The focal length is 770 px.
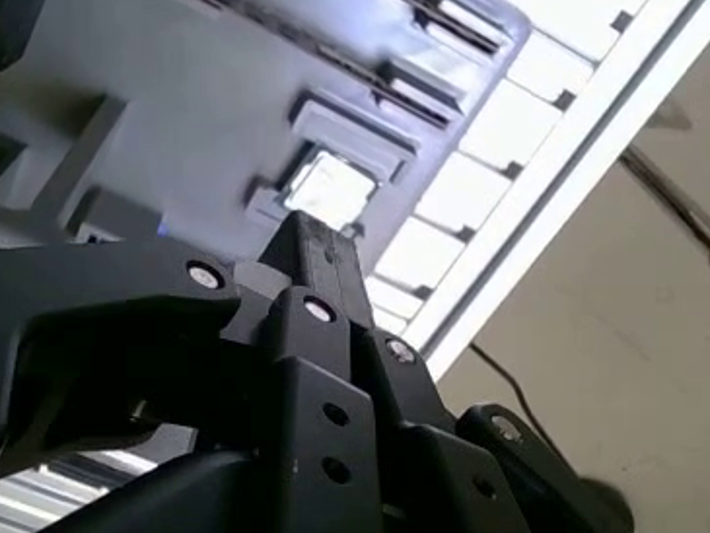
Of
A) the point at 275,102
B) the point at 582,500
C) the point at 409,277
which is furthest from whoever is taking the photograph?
the point at 409,277

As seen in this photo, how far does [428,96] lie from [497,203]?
0.07m

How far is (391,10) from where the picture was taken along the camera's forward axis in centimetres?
33.0

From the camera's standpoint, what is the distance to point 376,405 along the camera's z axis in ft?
0.37

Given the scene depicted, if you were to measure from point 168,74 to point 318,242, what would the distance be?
0.21m

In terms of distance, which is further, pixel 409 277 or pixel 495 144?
pixel 409 277

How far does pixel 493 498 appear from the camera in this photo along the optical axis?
92 millimetres

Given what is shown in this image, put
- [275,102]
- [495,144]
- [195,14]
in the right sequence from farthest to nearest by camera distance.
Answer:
1. [495,144]
2. [275,102]
3. [195,14]

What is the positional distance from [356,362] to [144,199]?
26.6cm

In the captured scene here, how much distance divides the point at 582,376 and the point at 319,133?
124.4cm

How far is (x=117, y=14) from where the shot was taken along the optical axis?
0.32 meters

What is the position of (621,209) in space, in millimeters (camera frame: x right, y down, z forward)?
(433, -93, 1307)

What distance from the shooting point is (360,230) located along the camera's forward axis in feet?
1.24

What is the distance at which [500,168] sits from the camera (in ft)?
1.25

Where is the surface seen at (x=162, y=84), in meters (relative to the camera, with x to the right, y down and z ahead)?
(-0.086, -0.081, 0.336)

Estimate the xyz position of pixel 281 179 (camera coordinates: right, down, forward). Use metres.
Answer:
(-0.035, -0.041, 0.364)

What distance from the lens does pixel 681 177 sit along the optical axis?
1293mm

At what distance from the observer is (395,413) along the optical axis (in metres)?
0.11

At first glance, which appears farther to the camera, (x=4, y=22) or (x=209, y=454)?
(x=4, y=22)

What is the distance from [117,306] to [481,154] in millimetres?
303

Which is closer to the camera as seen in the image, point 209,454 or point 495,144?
point 209,454

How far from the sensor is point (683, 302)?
4.638 ft

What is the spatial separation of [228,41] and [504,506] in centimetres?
27.8
